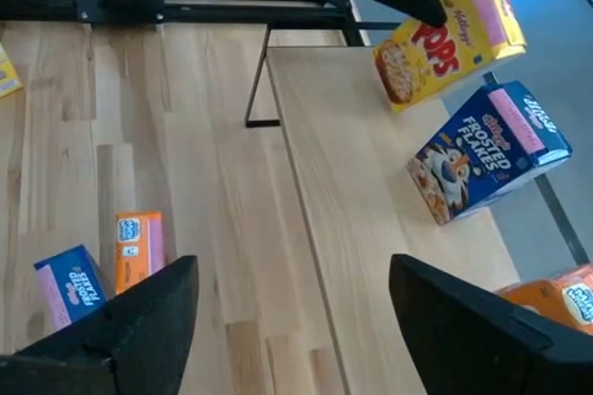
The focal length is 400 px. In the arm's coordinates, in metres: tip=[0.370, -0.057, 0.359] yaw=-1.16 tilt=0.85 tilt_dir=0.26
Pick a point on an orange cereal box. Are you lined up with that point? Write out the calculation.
Orange cereal box: pixel (575, 299)
Going straight down, the gripper lands at: (212, 373)
Offset right in the picture ~ 0.200 m
Offset up in the picture ~ 0.025 m
Picture right, in the arm's axes = (cos(yaw), sin(yaw)) = (cos(-1.16), sin(-1.16)) = (0.399, -0.917)
Picture up, in the arm's axes = (-sin(yaw), cos(yaw)) = (0.917, 0.399)
Move = offset right * picture right + offset up * picture up = 0.200 * (0.399, -0.917) + 0.025 * (0.917, 0.399) = (0.103, -0.173) m
Goal = tip + move = (0.370, -0.057) + (0.103, -0.173) = (0.473, -0.230) m
Length of the move = sqrt(0.103**2 + (-0.173)**2) = 0.201 m
Lined up (within 0.02 m)? 0.201 >= 0.02, so no
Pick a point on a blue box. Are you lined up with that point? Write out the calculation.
Blue box: pixel (497, 145)
Going straight down, the gripper lands at: (212, 373)
Offset right in the picture ~ 0.192 m
Offset up in the picture ~ 0.146 m
Picture right, in the arm's axes = (cos(yaw), sin(yaw)) = (cos(-1.16), sin(-1.16)) = (0.399, -0.917)
Picture up, in the arm's axes = (-sin(yaw), cos(yaw)) = (0.917, 0.399)
Move = offset right * picture right + offset up * picture up = 0.192 * (0.399, -0.917) + 0.146 * (0.917, 0.399) = (0.210, -0.118) m
Goal = tip + move = (0.370, -0.057) + (0.210, -0.118) = (0.580, -0.175) m
Length of the move = sqrt(0.210**2 + (-0.118)**2) = 0.241 m
Lined up (within 0.02 m)? 0.241 >= 0.02, so no
